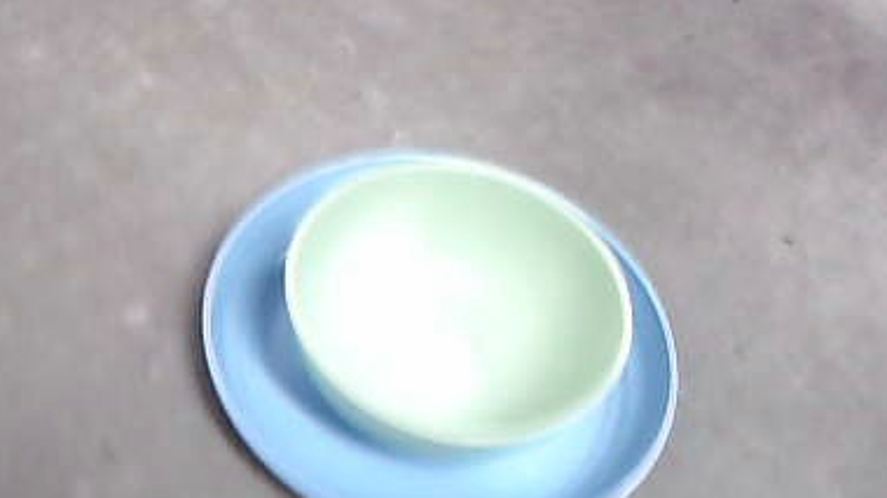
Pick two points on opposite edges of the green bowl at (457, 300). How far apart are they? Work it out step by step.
Physical size ≈ 13.9 cm
Edge pixels: (289, 303), (628, 303)
Size in pixels = 628 - 289 = 339 px
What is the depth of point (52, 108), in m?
0.527
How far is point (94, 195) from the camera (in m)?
0.499
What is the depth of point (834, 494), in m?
0.447
